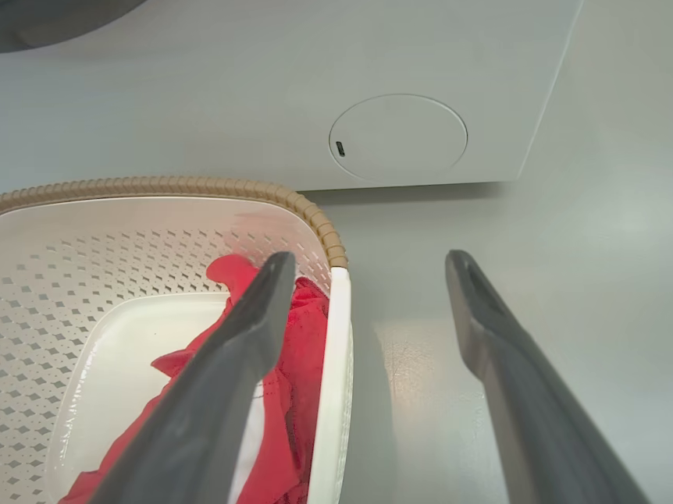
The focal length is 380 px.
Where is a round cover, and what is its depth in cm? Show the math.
Position in the image: (399, 138)
Edge pixels: (329, 141), (466, 129)
Apparent size = sqrt((466 - 329)^2 + (141 - 129)^2) = 138 px
Real size: about 11.4 cm
Depth = focal length * real size / apparent size = 380 * 11.4 / 138 = 31.4 cm
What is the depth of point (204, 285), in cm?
32.3
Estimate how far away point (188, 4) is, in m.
0.222
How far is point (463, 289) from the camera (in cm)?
9.7
